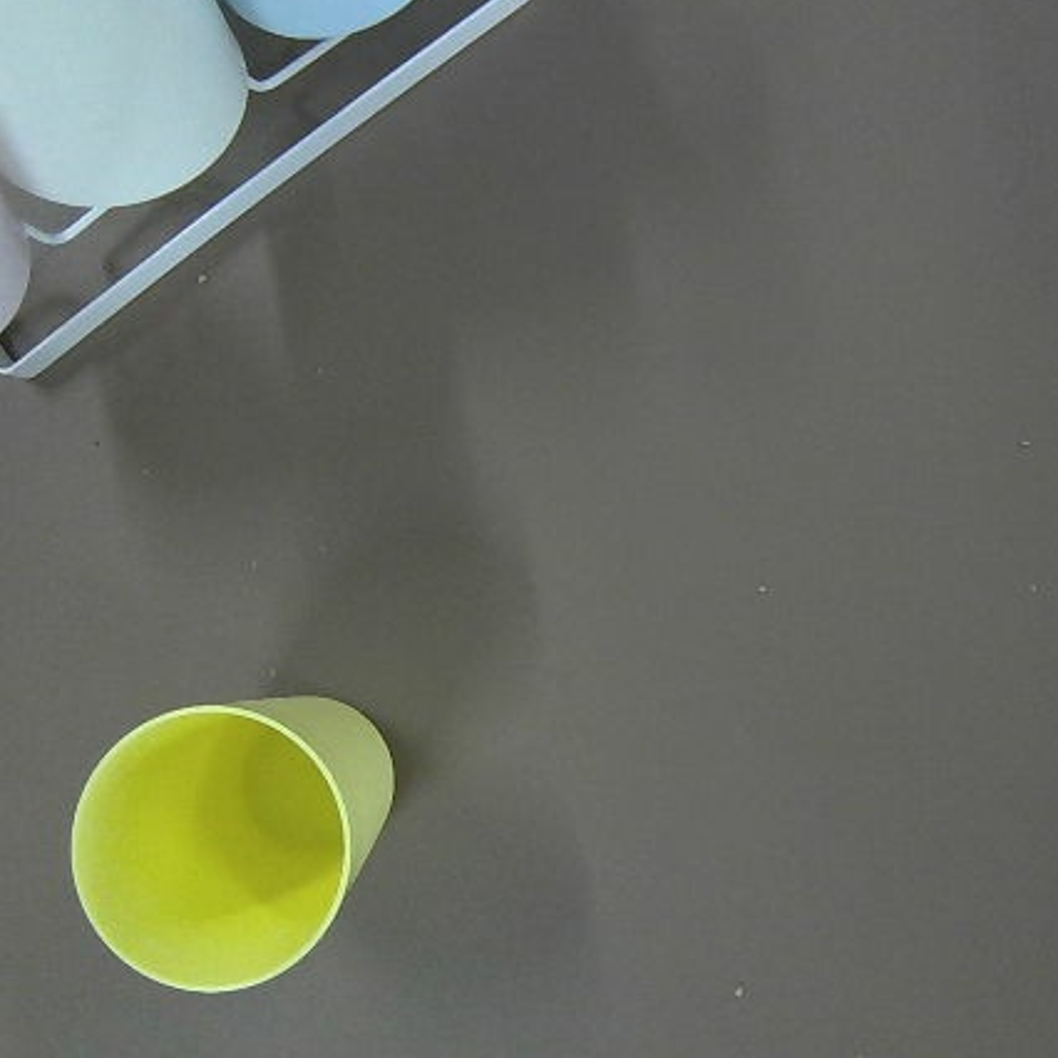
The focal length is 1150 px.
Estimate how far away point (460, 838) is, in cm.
38.5
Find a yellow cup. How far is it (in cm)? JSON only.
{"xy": [217, 848], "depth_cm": 35.8}
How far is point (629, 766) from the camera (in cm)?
38.5
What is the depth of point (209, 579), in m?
0.391
